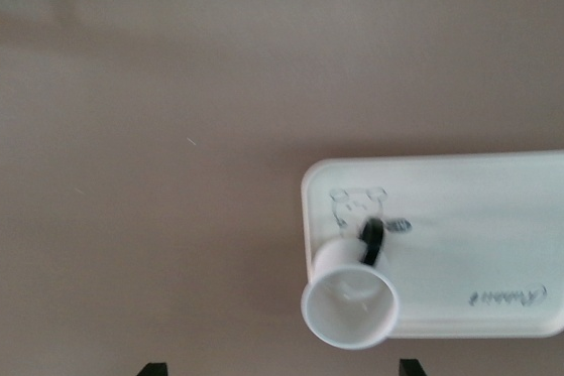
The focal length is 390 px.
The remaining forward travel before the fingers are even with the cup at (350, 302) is 298mm.
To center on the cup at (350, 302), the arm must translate right.
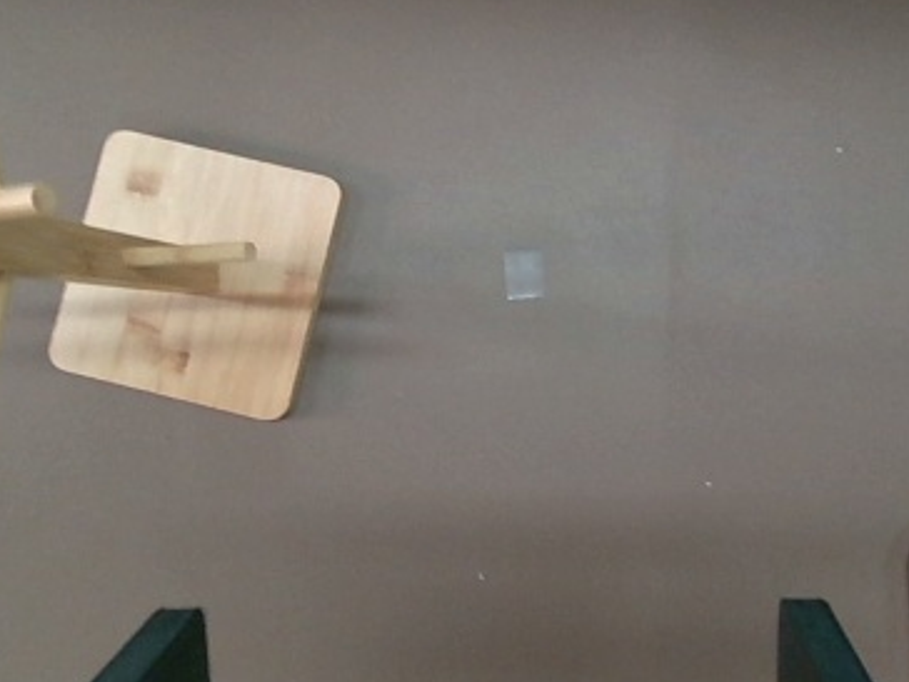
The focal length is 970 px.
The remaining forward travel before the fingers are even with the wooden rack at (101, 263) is 313mm.
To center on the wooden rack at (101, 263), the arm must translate left.
